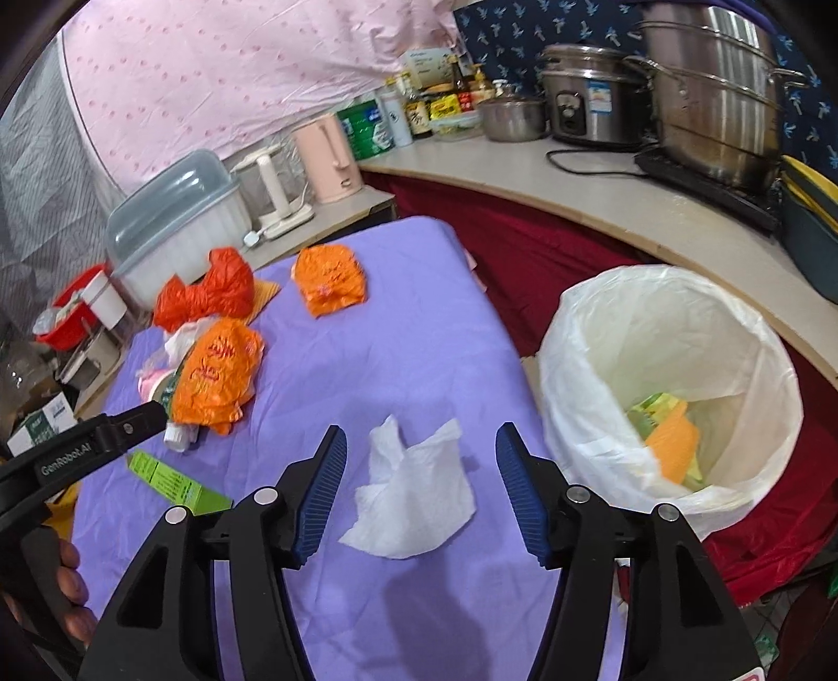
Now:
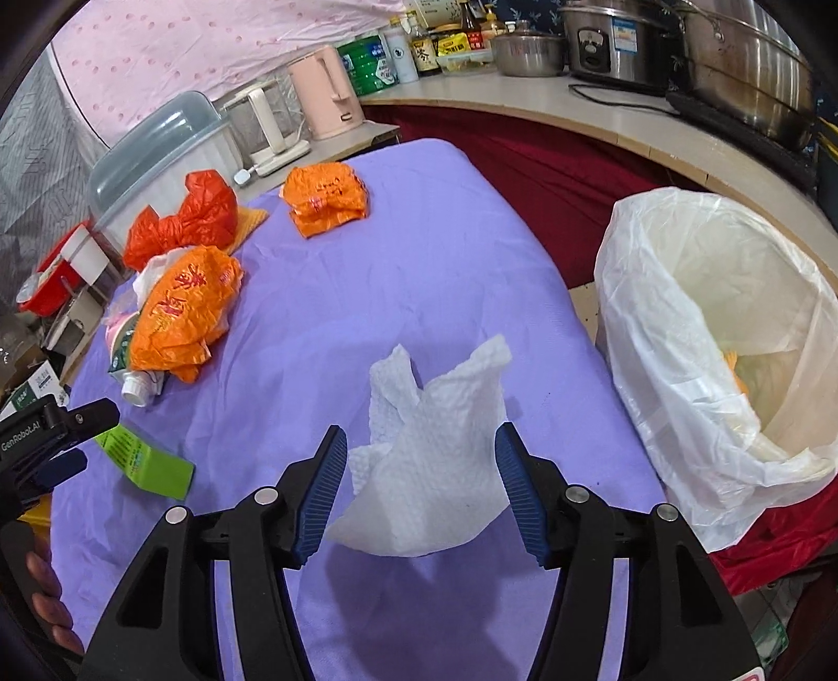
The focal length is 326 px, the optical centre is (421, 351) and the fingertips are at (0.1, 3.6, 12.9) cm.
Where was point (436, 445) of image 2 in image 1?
[411, 485]
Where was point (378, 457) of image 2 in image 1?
[376, 493]
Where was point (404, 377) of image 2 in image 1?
[394, 439]
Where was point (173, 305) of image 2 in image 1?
[210, 372]
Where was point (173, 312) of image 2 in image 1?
[210, 378]
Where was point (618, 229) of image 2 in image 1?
[557, 321]
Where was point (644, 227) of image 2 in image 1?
[585, 313]
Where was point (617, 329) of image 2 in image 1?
[546, 404]
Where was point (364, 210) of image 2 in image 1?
[363, 296]
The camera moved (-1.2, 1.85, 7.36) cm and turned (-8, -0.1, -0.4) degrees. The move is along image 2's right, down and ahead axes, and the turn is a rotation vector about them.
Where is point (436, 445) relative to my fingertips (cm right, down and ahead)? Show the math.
Match in image 1: (411, 485)
Lens distortion: small
Without the rotation = (411, 485) rotated by (8, 0.1, 0.4) degrees = (411, 434)
Disparity in x = 411 - 436 = -25 px
Pixels from centre = 411 - 421 = -10 px
Depth = (focal length * move right - pixels from centre * move ahead) / disparity = (326 * (-1.2) - (-10) * 7.36) / (-25) = (-391.2 - (-73.6)) / (-25) = -317.6 / (-25) = 12.7 cm
Right of the camera = (x - centre x) * depth / focal length = (436 - 421) * 12.7 / 326 = 0.6 cm
Down from the camera = (y - centre y) * depth / focal length = (445 - 351) * 12.7 / 326 = 3.7 cm
Offset = (right, down, depth) - fingertips = (0.6, 3.7, 12.7) - (0.1, 3.6, 12.9) = (0.5, 0.1, -0.2) cm
Between the fingers? yes
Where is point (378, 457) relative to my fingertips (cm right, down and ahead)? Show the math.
Match in image 1: (376, 493)
Lens distortion: too large to triangulate
Estimated depth ≈ 15.0 cm
Right of the camera ≈ -2.0 cm
Down from the camera ≈ 5.1 cm
Offset = (right, down, depth) - fingertips = (-2.0, 5.1, 15.0) - (0.1, 3.6, 12.9) = (-2.1, 1.5, 2.1) cm
Between the fingers? no
